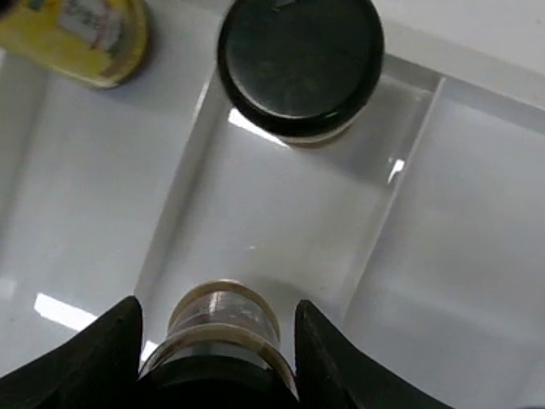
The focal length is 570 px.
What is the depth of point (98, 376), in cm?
10.5
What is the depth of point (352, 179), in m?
0.242
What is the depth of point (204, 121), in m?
0.249
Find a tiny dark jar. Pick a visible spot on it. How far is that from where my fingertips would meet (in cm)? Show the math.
Where the fingertips would meet: at (217, 312), depth ≈ 14.9 cm
Tiny dark jar: at (303, 38), depth ≈ 13.6 cm
Ahead = object depth - fingertip depth = 13.6 - 14.9 = -1.3 cm
Right of the fingertips ≈ 2.1 cm
Down from the fingertips ≈ -6.7 cm
Straight-line distance = √(ahead² + right² + down²) = √((-1.3)² + 2.1² + (-6.7)²) = 7.1 cm
